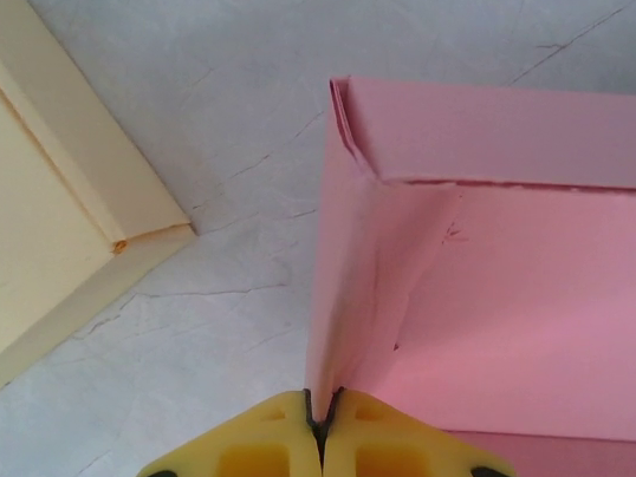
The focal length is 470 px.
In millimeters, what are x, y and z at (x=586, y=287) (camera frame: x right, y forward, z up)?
(74, 127, -14)

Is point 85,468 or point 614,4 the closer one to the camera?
point 614,4

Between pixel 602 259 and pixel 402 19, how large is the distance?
91mm

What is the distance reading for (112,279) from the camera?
5.90 inches

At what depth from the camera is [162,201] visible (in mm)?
158

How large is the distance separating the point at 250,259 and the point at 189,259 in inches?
0.92

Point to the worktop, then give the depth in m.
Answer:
(242, 77), 0.156 m

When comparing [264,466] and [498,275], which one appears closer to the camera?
[264,466]

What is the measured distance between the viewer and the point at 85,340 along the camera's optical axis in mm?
186

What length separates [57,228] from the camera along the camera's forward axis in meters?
0.131

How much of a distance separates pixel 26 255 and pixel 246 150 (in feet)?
0.245

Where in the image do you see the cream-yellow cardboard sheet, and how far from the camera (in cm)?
[19,254], 13.6 cm

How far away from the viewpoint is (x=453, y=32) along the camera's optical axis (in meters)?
0.141

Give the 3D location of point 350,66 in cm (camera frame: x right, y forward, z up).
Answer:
(1.0, 14.8, 5.5)

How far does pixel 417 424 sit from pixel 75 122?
0.130m

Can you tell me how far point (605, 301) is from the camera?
0.130 metres

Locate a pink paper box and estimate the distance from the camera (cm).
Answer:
(514, 313), 13.3 cm

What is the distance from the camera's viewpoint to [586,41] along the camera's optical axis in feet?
0.441

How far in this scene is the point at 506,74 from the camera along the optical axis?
0.459ft

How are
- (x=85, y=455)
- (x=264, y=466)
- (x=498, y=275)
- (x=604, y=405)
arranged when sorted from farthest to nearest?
(x=85, y=455) > (x=604, y=405) > (x=498, y=275) > (x=264, y=466)
